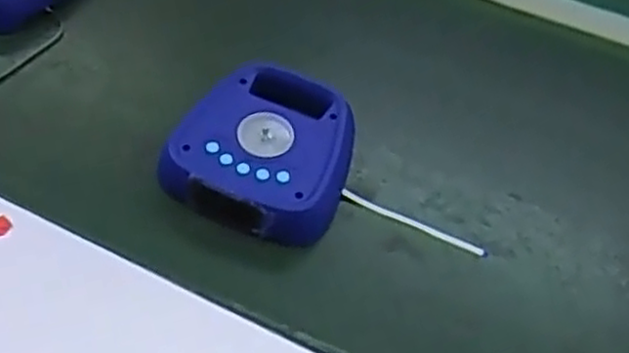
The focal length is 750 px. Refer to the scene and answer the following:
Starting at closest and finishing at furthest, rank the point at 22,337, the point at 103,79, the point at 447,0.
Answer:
the point at 22,337, the point at 103,79, the point at 447,0

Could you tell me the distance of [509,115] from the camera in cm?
90.1

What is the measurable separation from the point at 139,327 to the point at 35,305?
0.289 feet

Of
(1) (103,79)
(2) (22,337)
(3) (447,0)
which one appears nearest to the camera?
(2) (22,337)

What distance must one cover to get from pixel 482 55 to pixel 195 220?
0.41 metres

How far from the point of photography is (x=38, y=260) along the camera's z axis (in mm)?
612

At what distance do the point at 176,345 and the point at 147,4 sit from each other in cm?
40.9

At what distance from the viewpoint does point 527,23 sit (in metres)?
0.87

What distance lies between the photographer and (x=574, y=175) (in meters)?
0.90

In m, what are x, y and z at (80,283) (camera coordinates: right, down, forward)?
(-0.192, 0.088, 0.604)

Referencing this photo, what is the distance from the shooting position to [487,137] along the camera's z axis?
2.982 ft

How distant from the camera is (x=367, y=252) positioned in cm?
65.4

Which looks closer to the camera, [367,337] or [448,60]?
[367,337]

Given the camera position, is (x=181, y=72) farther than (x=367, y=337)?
Yes

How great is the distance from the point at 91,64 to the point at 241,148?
213 millimetres

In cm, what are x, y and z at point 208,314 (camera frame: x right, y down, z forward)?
(-8.4, 11.0, 59.3)

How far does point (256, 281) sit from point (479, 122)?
0.39m

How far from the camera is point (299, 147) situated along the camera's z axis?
2.209ft

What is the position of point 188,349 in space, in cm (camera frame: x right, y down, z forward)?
(-9.8, 13.4, 57.9)

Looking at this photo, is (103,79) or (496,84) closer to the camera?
(103,79)

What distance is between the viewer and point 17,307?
59.2 cm

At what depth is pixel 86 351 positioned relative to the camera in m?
0.57

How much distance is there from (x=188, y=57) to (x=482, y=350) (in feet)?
1.36
